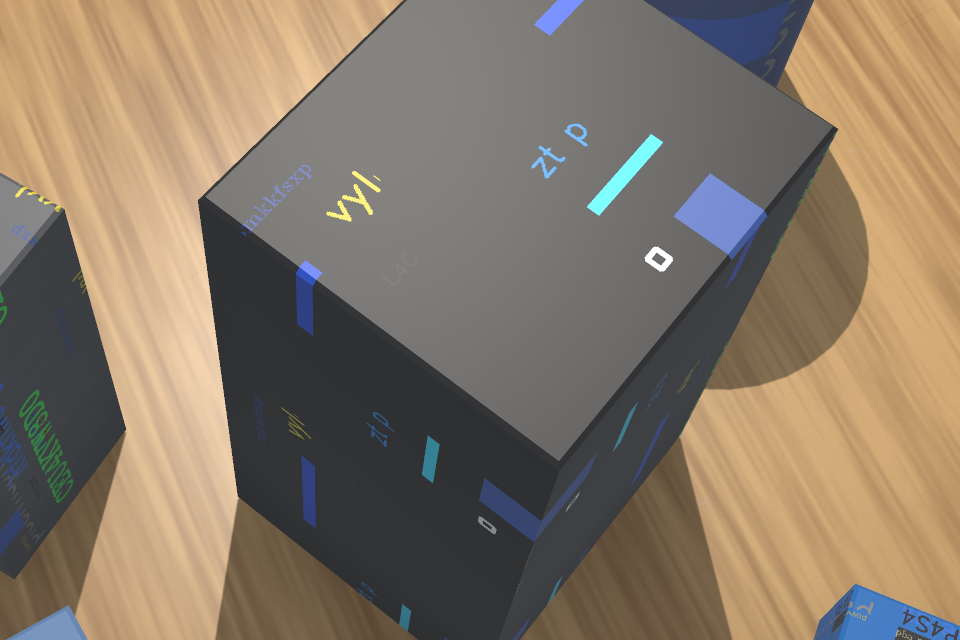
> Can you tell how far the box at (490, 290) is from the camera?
23.3 centimetres
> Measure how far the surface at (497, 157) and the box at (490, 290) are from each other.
2.2 centimetres
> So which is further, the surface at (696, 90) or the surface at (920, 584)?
the surface at (920, 584)
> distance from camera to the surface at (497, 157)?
24.3 centimetres
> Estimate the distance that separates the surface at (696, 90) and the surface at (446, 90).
3.8 centimetres
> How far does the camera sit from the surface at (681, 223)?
24.1 centimetres
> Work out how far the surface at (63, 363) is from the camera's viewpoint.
30.1 centimetres
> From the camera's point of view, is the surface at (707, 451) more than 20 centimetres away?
yes
